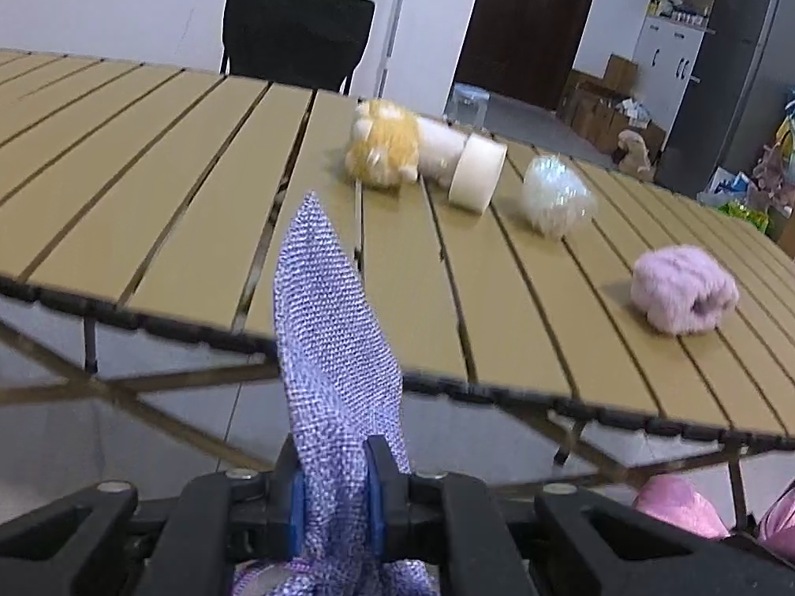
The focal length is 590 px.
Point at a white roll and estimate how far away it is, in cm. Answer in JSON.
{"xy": [472, 164], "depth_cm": 45.0}
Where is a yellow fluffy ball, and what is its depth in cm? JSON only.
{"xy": [385, 144], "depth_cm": 44.9}
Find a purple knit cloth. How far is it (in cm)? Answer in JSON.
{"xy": [330, 329], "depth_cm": 14.8}
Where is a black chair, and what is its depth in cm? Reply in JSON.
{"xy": [298, 34], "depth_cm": 133.4}
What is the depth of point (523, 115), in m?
3.682
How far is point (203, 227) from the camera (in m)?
0.363
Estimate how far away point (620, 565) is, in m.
0.065
